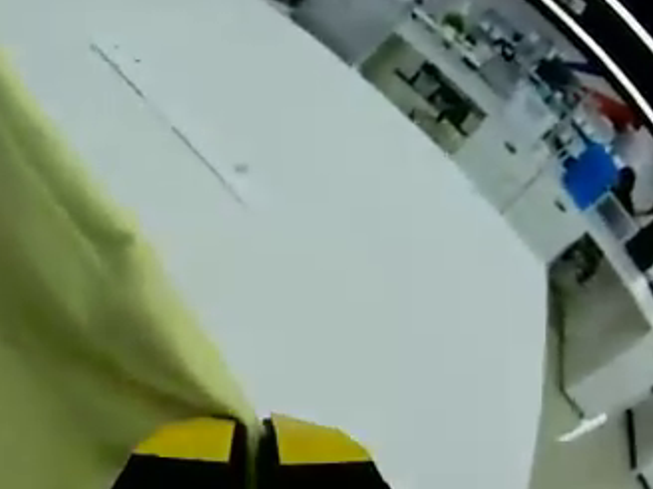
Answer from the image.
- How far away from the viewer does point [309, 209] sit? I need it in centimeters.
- ~44.7 cm
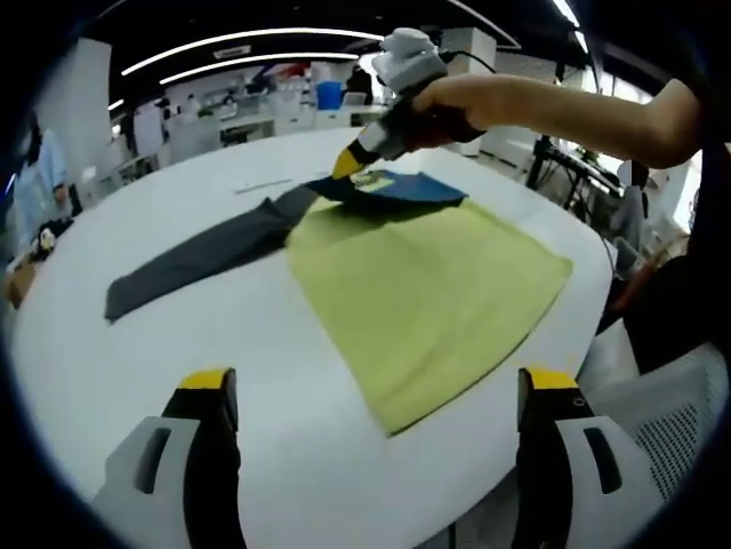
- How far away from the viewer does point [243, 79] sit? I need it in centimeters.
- ~385.5 cm
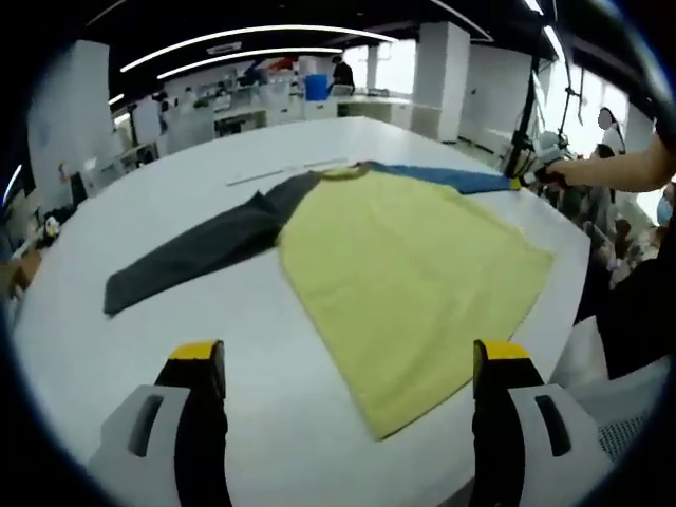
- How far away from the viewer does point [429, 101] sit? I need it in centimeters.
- ~343.2 cm
